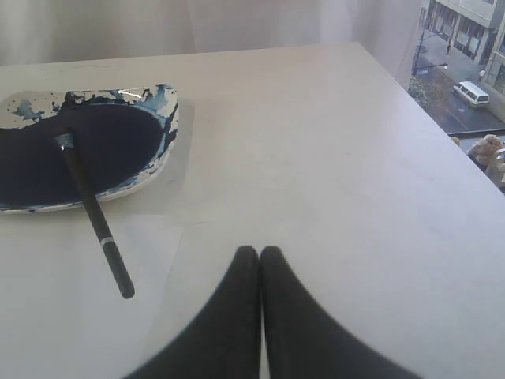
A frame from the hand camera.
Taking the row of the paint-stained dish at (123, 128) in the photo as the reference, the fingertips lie below it.
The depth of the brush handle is 40.7 cm.
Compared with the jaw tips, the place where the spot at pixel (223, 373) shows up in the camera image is lower.
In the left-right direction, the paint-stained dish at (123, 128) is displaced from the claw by 15.3 cm left.
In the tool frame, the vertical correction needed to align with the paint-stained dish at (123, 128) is 4.2 cm down.
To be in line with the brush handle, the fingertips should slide 18.0 cm left.
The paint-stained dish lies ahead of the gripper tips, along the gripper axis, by 36.7 cm.
